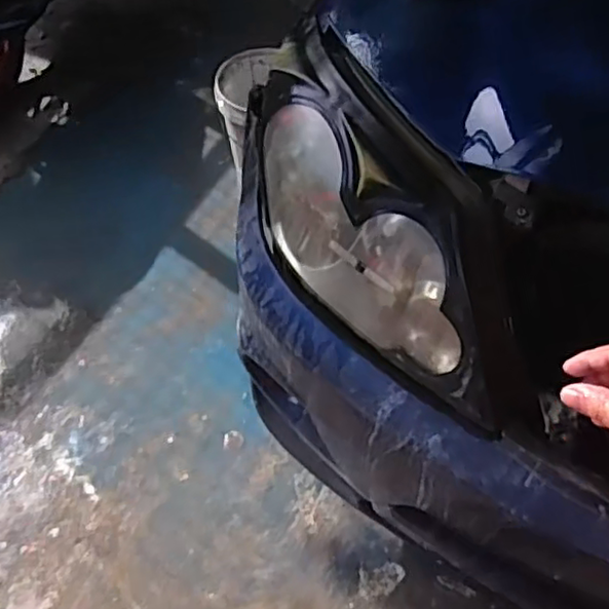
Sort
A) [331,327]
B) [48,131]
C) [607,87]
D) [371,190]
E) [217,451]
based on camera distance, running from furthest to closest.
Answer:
[48,131] → [217,451] → [331,327] → [371,190] → [607,87]

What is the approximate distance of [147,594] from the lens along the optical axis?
5.043 feet

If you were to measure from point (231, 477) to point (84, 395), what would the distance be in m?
0.47

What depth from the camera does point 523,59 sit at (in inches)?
26.10

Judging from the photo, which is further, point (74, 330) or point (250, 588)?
point (74, 330)

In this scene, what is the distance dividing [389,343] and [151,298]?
1372mm

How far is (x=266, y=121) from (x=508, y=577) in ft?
2.31

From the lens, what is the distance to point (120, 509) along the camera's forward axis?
1646 millimetres

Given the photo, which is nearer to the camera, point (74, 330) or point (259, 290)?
point (259, 290)

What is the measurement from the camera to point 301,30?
848 mm

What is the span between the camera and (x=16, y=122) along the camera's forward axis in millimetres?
2665

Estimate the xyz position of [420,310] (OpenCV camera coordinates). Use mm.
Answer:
(132, 6, 751)

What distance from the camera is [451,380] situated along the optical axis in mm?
733

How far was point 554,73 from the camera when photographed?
639 mm

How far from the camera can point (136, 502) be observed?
1.65m

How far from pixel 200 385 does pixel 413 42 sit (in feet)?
4.22

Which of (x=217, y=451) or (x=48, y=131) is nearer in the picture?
(x=217, y=451)

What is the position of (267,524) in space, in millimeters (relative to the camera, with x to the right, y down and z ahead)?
(-82, 511, 1616)

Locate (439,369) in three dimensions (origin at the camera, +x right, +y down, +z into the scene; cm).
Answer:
(15.2, 7.2, 74.9)

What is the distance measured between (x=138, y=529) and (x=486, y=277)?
3.975 ft

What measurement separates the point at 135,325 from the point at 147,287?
0.465 ft

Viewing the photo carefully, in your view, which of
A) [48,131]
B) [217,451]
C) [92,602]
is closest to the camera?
[92,602]

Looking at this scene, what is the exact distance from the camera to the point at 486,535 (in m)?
0.86
